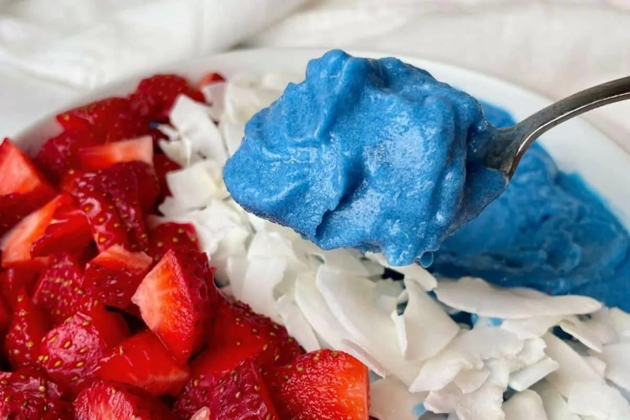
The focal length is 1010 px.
Which one is closer up, the scoop of blue smoothie at x=367, y=158 or the white coconut flake at x=508, y=301? The scoop of blue smoothie
Length of the scoop of blue smoothie at x=367, y=158 (longest side), in centimeters? ~5.4cm
Judging by the image, how wide do you think the scoop of blue smoothie at x=367, y=158 is, in centimeters? ~3.8cm
Measure the width of the diced strawberry piece at x=179, y=302 from the image. (Unit: centimeters) ~1.9cm
What does the white coconut flake at x=508, y=301 measure lengthwise, in centimeters? ~3.9cm
Tell me the distance from the viewpoint to the diced strawberry piece at x=179, y=302. (Unit: centimeters) ~22.7cm
